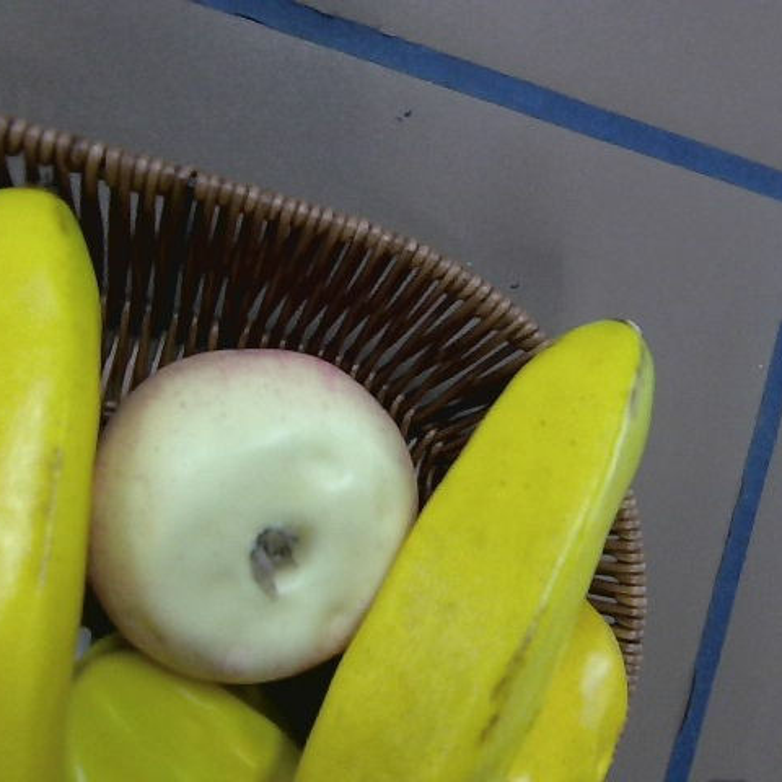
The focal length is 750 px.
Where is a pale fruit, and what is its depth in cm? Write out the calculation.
Pixel: (256, 484)
Opposite edges: (163, 661), (318, 359)
Span in the image = √((318 - 163)² + (661 - 359)²) = 339 px
Real span ≈ 7.5 cm
Distance from the camera = focal length · real span / span in the image = 750 · 7.5 / 339 = 16.6 cm
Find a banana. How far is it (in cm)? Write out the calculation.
Pixel: (445, 672)
Opposite edges: (414, 528), (580, 608)
Span in the image = √((580 - 414)² + (608 - 528)²) = 184 px
Real span ≈ 3.8 cm
Distance from the camera = focal length · real span / span in the image = 750 · 3.8 / 184 = 15.5 cm
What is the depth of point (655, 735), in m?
0.280
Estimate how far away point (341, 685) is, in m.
0.152
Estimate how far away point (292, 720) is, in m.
0.183
